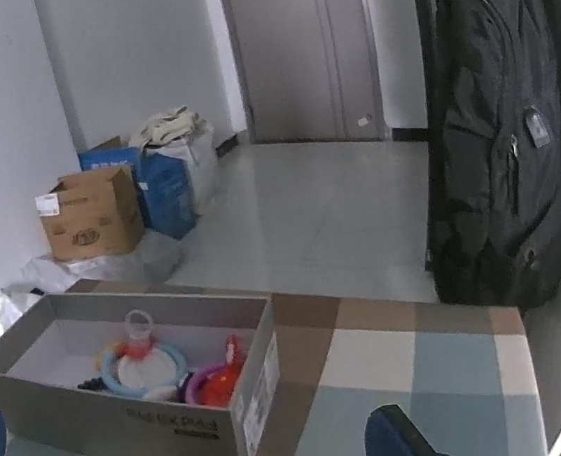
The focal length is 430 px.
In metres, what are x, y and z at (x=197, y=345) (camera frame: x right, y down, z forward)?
(-0.056, 0.081, 0.288)

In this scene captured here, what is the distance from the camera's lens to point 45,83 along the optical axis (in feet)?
3.92

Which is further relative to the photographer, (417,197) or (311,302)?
(417,197)

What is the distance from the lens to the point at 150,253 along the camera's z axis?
4.019 ft

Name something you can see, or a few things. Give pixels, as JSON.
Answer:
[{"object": "purple ring", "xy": [199, 381]}]

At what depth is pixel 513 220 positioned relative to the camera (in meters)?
0.42

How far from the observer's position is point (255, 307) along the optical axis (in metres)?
0.27

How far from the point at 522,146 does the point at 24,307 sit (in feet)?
3.75

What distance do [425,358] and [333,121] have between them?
235.3 cm

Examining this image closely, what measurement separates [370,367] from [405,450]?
0.21 meters

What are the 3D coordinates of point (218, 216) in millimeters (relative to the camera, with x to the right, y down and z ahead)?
(-242, -47, 1701)

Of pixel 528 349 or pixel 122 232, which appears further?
pixel 122 232

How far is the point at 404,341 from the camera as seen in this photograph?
30.3cm

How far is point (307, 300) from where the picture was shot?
0.37 meters

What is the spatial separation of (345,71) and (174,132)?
50.70 inches

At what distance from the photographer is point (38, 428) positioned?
8.68 inches

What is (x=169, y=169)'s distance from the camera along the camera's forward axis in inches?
56.63

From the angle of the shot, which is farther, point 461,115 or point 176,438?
point 461,115
